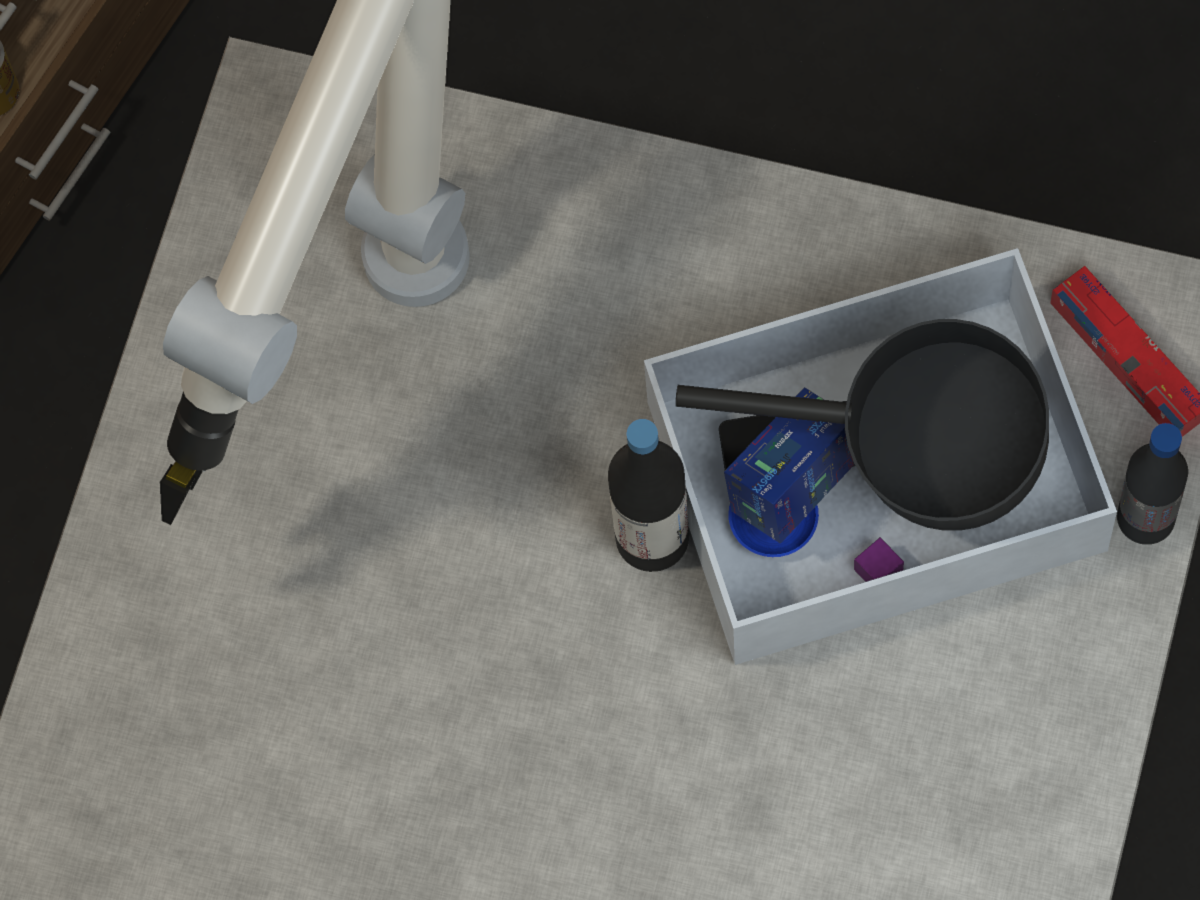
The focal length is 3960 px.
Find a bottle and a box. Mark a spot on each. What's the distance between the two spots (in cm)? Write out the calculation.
Bottle: pixel (1153, 487), depth: about 390.6 cm
Box: pixel (787, 472), depth: about 394.4 cm
Difference across the image: about 36.0 cm
Depth difference = 394.4 - 390.6 = 3.8 cm
Distance = sqrt(difference across the image^2 + depth difference^2) = sqrt(36.0^2 + 3.8^2) = 36.2 cm
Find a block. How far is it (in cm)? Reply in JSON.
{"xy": [877, 561], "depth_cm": 401.3}
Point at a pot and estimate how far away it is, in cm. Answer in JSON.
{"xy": [929, 422], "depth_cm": 398.5}
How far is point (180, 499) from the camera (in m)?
3.79
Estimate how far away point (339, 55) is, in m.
3.62
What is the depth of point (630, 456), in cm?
382.9
